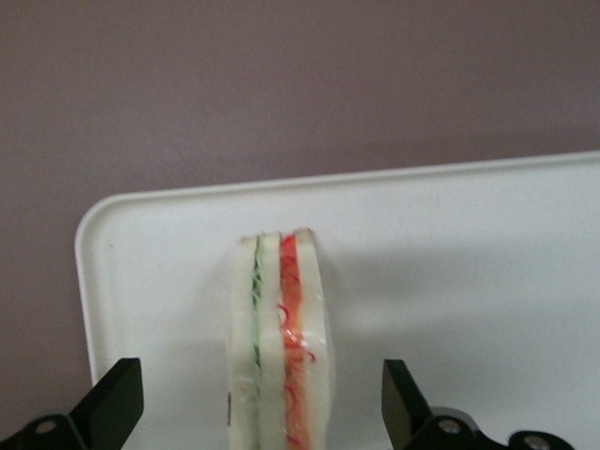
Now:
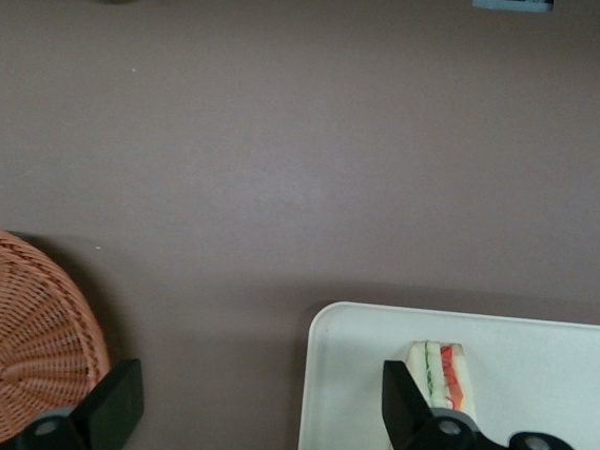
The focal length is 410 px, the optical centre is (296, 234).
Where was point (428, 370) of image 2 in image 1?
[256, 273]
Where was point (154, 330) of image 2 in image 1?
out of view
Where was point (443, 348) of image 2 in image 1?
[284, 239]
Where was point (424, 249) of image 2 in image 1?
[232, 94]
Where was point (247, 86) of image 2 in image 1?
out of view
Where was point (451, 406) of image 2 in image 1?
[285, 317]
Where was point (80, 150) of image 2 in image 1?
out of view
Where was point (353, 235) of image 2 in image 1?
[122, 92]
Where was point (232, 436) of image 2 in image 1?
[5, 428]
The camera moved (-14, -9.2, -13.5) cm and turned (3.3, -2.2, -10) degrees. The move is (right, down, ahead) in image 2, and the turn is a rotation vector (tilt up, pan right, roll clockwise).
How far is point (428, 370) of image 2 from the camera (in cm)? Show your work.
In image 1: (256, 273)
Lens distortion: small
Corrected for the turn = (256, 273) rotated by (-3.3, 2.2, 10) degrees = (263, 290)
Shift in x = 263 - 428 = -165 px
Pixels from centre = 263 - 296 = -33 px
Depth = (focal length · move right - pixels from centre · move ahead) / shift = (410 · (-14) - (-33) · (-13.5)) / (-165) = (-5740 - 445.5) / (-165) = -6185.5 / (-165) = 37.5 cm
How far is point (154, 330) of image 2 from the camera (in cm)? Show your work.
In image 1: out of view, so can't triangulate
Depth ≈ 40.7 cm
